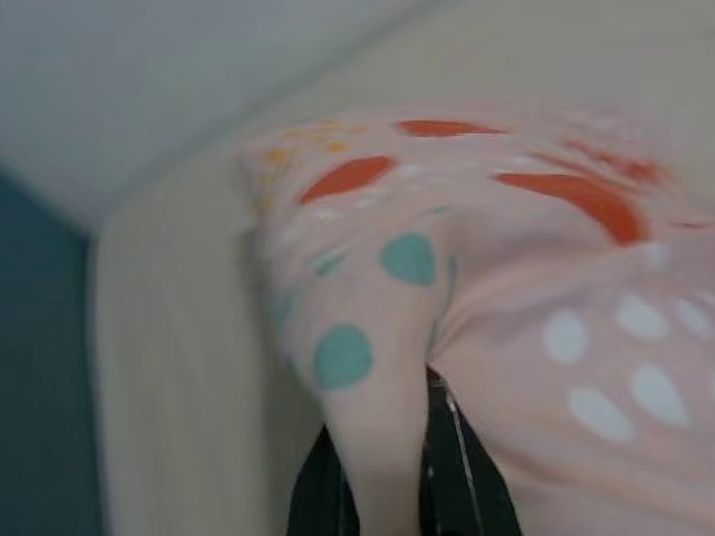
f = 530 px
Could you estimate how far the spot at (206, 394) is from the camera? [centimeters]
49.5 cm.
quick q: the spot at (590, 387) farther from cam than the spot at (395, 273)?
Yes.
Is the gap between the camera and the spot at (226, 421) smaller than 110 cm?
Yes.
